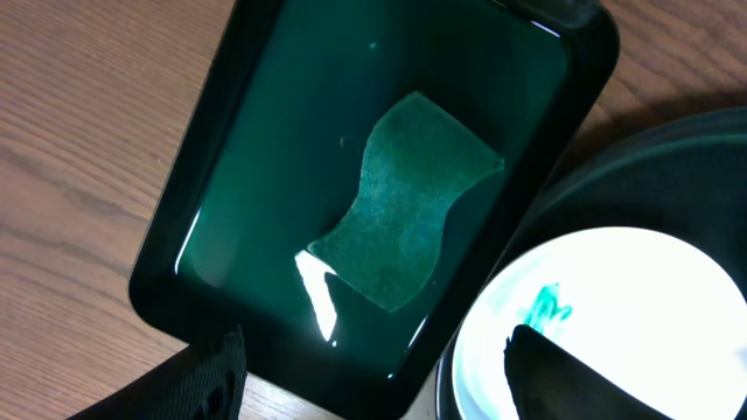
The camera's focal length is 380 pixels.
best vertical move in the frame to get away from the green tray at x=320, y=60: down
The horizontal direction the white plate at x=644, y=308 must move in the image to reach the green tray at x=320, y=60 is left.
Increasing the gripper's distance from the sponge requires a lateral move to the left.
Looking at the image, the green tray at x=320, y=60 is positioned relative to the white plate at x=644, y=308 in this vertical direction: up.
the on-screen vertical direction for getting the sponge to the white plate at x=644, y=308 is down
